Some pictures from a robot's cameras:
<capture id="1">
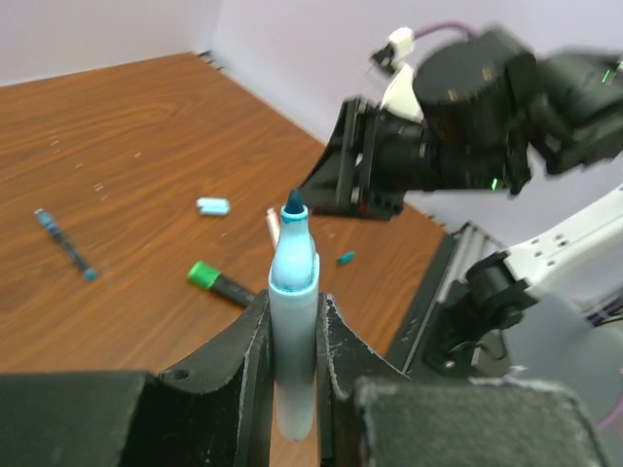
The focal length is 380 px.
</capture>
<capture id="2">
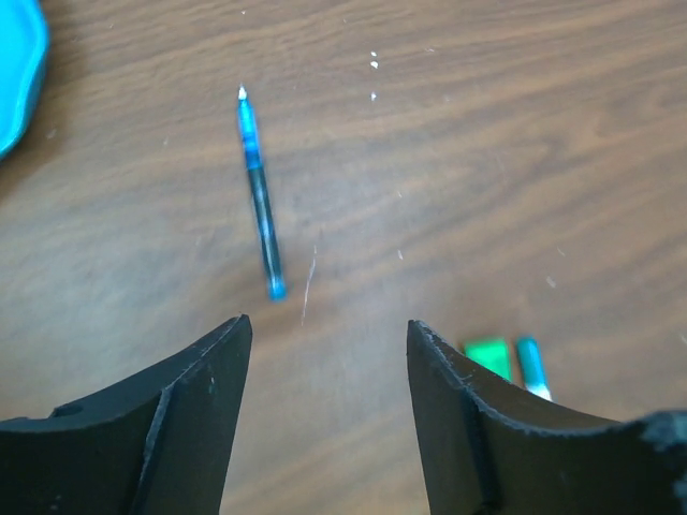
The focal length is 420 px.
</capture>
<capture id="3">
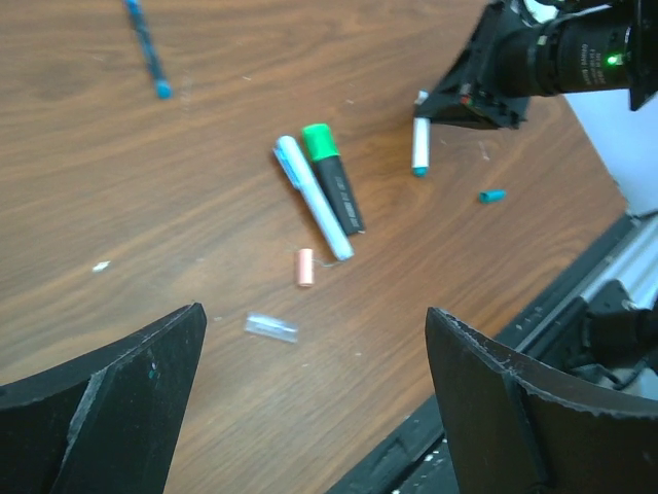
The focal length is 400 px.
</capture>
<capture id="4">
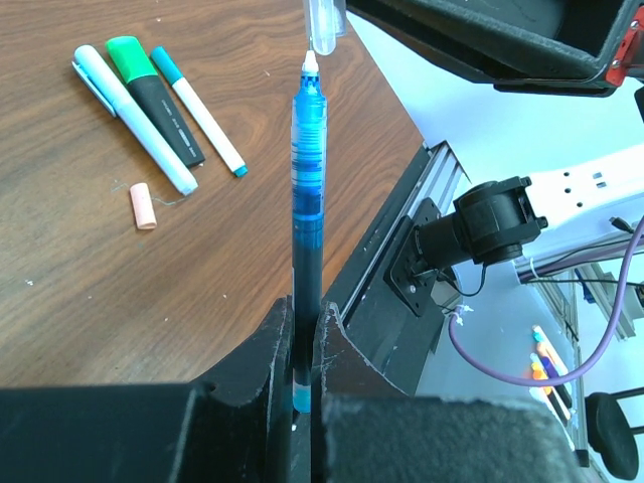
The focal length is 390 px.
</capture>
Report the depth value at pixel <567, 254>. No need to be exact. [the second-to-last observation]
About 0.50 meters
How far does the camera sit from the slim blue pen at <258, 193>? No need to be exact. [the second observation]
About 0.24 meters
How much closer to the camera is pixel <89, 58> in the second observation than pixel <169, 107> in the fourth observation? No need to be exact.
0.08 meters
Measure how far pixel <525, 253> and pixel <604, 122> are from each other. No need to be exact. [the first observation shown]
About 0.27 meters
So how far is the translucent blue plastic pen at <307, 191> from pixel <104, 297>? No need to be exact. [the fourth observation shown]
About 0.19 meters
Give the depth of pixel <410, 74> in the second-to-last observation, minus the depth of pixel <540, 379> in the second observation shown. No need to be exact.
0.20 meters
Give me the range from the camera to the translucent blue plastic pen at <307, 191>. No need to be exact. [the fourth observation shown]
About 0.11 meters
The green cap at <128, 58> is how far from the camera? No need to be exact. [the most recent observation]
About 0.29 meters
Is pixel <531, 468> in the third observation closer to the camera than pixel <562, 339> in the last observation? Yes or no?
Yes
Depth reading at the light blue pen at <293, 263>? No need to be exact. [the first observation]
About 0.10 meters
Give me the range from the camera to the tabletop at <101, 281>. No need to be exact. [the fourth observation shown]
About 0.24 meters
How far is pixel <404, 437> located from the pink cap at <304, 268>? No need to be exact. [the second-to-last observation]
About 0.17 meters
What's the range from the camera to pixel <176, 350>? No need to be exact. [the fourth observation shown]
About 0.26 meters
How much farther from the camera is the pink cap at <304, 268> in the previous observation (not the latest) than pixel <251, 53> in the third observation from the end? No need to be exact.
0.09 meters
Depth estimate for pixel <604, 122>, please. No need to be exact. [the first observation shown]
About 0.25 meters
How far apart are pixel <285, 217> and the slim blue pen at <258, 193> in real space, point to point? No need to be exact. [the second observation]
About 0.02 meters
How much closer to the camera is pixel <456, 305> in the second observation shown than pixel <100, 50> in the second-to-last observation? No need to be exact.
0.05 meters
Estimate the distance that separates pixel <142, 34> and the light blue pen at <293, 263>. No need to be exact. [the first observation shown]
About 0.82 meters
